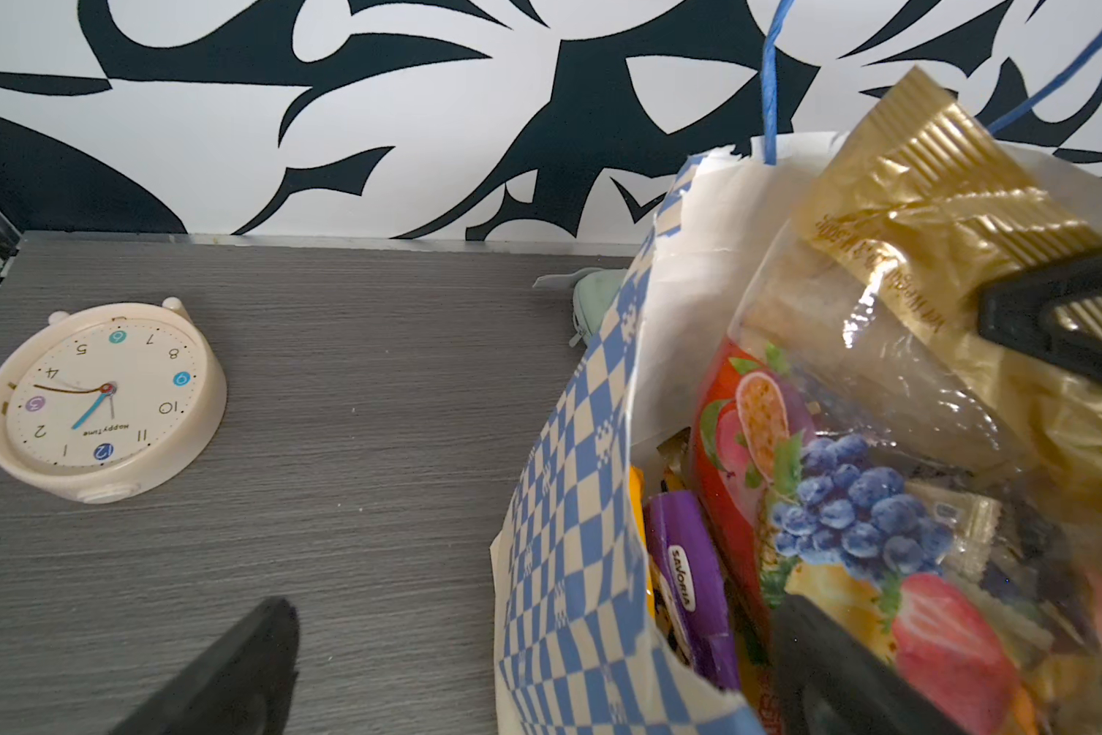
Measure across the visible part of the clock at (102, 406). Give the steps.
Actual size ≈ 13.2 cm
Opposite edges: (89, 308), (116, 499)
Apparent size = √((116 − 89)² + (499 − 308)²) = 193 px
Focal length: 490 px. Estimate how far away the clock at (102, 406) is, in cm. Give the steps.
Depth = focal length × actual size ÷ apparent size = 490 × 13.2 ÷ 193 = 33.5 cm
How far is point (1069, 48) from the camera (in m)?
0.438
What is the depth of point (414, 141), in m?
0.425
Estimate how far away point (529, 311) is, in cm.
45.4
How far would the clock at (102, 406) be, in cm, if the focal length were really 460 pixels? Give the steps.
Depth = focal length × actual size ÷ apparent size = 460 × 13.2 ÷ 193 = 31.5 cm
